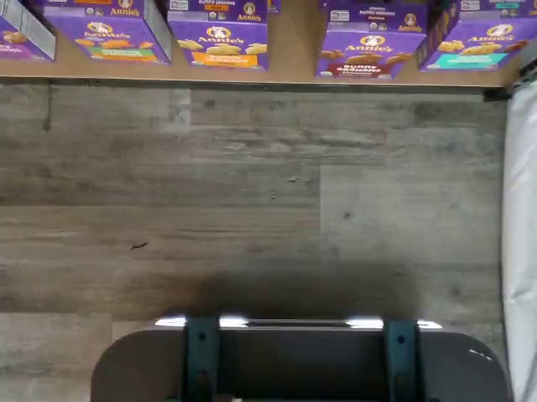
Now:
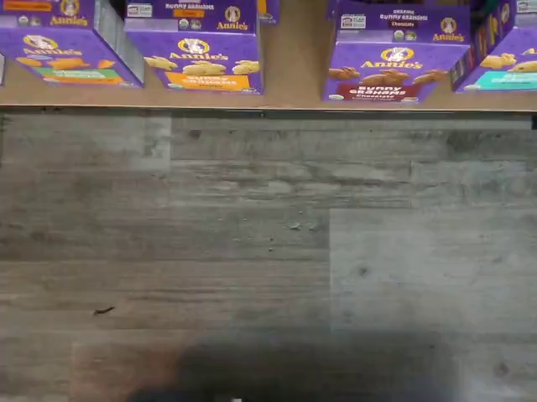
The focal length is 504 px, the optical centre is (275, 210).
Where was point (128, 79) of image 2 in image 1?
[160, 57]
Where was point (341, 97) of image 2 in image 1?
[330, 73]
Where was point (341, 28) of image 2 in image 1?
[330, 20]
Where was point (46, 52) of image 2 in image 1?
[101, 35]
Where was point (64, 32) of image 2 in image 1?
[120, 20]
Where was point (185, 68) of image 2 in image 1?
[208, 49]
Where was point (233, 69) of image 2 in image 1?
[246, 50]
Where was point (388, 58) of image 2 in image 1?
[366, 43]
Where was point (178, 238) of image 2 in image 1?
[197, 188]
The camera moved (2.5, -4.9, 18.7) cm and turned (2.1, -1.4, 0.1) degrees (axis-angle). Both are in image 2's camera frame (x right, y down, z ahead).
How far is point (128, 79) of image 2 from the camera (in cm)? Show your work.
In image 1: (160, 57)
Lens distortion: small
Without the rotation = (160, 57) rotated by (-2.1, 1.4, -0.1) degrees = (174, 78)
Disparity in x = 174 - 128 = 46 px
Pixels from centre = 174 - 275 = -101 px
Depth = (focal length * move right - pixels from centre * move ahead) / disparity = (504 * 2.5 - (-101) * 18.7) / 46 = (1260 - (-1888.7)) / 46 = 3148.7 / 46 = 68.5 cm
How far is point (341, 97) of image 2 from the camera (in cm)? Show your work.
In image 1: (330, 73)
Lens distortion: small
Without the rotation = (330, 73) rotated by (-2.1, 1.4, -0.1) degrees = (342, 92)
Disparity in y = 92 - 97 = -5 px, too small to triangulate
Estimated depth ~ 70.1 cm
